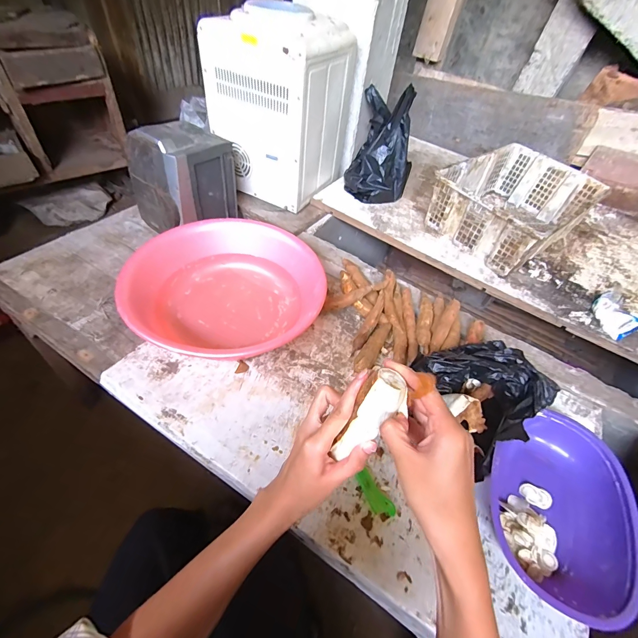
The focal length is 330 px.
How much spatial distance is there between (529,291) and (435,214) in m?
0.342

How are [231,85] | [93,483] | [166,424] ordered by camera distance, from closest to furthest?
[166,424]
[231,85]
[93,483]

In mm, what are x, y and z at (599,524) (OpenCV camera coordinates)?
(450, 329, 531)

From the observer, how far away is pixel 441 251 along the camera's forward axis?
96.1 cm

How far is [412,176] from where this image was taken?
1.248 meters

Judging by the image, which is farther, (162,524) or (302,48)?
(302,48)

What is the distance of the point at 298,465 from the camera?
11.81 inches

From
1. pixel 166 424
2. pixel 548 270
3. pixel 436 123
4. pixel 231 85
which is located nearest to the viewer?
pixel 166 424

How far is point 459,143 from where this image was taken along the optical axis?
4.617ft

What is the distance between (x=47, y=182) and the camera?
65.18 inches

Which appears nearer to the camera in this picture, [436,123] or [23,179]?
[436,123]

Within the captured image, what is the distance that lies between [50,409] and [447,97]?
1.915 metres

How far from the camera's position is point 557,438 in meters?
0.619

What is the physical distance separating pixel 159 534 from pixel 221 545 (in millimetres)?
399

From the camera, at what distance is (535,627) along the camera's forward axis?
467 mm

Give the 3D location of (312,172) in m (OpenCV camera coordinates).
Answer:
(-0.021, -0.447, 1.009)

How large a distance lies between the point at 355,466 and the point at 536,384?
482 mm

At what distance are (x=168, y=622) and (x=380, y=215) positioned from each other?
39.67 inches

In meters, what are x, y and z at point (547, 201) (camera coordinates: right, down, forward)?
(0.776, -0.397, 1.123)

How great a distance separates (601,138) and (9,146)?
2.499 meters

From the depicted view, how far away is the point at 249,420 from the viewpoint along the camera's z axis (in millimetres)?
619

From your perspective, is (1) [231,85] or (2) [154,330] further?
(1) [231,85]

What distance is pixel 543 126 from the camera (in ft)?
4.062
